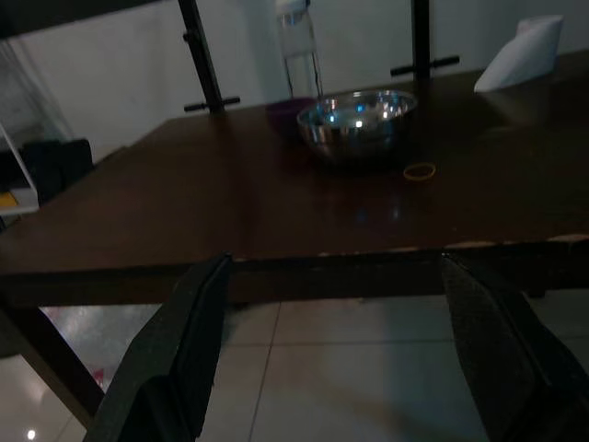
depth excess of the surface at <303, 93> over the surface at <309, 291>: 40.8 centimeters
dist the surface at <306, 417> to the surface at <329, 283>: 71.8 centimeters
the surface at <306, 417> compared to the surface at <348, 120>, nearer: the surface at <348, 120>
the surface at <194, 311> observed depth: 7.7 centimeters
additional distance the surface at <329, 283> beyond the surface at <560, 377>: 27.9 centimeters
